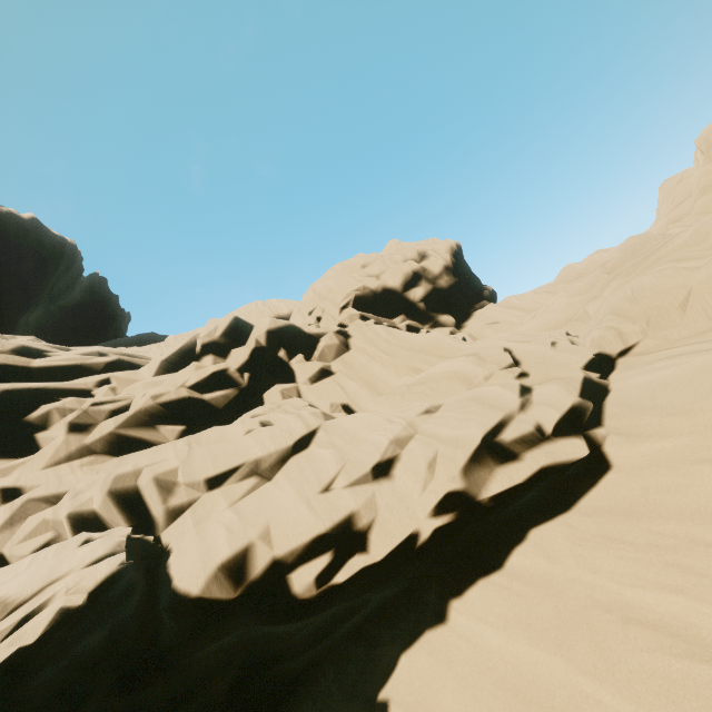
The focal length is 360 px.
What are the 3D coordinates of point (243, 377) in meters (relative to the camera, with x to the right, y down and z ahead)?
(-4.85, 0.93, 15.30)

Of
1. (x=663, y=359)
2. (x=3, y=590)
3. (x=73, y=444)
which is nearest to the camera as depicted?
(x=3, y=590)

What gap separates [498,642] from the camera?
6.11m

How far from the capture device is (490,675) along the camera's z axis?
226 inches

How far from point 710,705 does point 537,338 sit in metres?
8.86

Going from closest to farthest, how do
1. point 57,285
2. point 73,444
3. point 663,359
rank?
point 663,359 < point 73,444 < point 57,285

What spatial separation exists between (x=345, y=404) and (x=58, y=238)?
51.3 m

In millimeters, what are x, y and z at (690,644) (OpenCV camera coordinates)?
(4130, 3567, 4398)

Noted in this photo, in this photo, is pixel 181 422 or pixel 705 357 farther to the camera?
pixel 181 422

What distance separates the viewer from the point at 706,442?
6184mm

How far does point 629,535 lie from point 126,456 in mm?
13615

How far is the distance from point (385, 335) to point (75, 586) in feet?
41.6

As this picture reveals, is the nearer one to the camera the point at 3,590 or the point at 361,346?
the point at 3,590

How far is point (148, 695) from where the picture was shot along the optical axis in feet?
24.7

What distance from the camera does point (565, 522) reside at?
6.93m

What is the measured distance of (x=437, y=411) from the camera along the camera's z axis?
930 centimetres

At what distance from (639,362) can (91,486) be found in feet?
50.3

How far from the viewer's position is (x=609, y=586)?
18.1ft

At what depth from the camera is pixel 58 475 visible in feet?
36.7

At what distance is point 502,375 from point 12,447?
1636 cm

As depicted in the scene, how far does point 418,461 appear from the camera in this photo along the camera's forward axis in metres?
7.73

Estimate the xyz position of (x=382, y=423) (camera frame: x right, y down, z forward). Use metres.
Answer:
(0.68, 1.75, 9.26)

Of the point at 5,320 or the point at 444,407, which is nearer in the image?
the point at 444,407
